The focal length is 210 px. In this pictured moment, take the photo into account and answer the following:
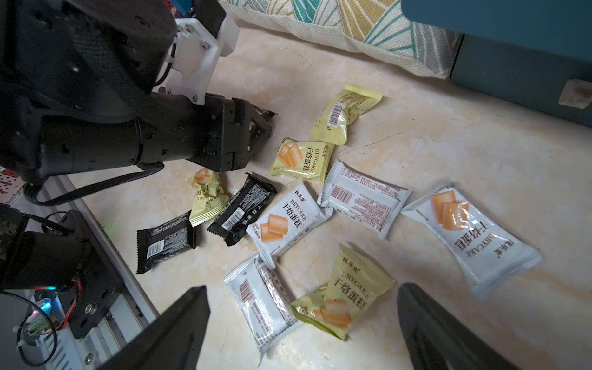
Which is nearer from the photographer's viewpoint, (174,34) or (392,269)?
(174,34)

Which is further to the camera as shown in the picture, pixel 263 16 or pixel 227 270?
pixel 263 16

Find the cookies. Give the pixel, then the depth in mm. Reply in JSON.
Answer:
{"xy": [283, 221], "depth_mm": 229}

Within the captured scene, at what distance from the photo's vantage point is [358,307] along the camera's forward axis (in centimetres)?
17.0

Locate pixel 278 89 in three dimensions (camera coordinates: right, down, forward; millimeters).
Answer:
(-28, -140, 333)

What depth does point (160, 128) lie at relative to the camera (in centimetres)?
16.8

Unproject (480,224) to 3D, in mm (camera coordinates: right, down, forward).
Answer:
(150, 30, 171)

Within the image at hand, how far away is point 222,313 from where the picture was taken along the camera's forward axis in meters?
0.230

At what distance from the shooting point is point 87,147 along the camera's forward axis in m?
0.138

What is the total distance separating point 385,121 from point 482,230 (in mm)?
142

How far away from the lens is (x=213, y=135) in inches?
8.16

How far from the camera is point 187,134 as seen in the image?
0.193 m

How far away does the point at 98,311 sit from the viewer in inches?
10.43

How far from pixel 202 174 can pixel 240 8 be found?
234 millimetres

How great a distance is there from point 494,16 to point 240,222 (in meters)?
0.242

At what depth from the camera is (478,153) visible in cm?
20.9

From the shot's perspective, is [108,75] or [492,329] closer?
[108,75]

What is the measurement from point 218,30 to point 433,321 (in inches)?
9.74
